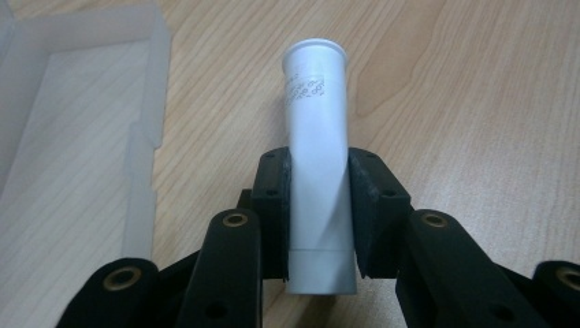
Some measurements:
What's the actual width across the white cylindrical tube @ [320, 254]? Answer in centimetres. About 1.8 cm, judging by the image.
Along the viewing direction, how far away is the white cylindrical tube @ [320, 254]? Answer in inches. Depth: 3.4 in.
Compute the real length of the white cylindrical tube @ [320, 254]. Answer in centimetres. 8.4 cm, roughly.
